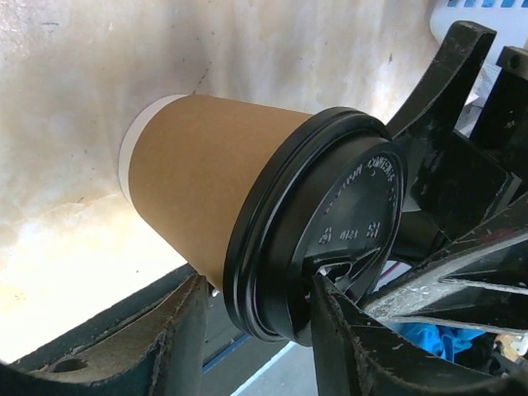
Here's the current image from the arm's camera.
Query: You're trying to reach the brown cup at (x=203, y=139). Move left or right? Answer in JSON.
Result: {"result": "left"}
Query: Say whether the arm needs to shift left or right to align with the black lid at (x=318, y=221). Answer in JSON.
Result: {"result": "right"}
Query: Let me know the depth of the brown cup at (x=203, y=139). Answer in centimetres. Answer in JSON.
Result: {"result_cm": 14.9}
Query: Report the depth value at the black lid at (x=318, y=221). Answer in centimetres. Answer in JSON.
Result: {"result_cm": 12.5}
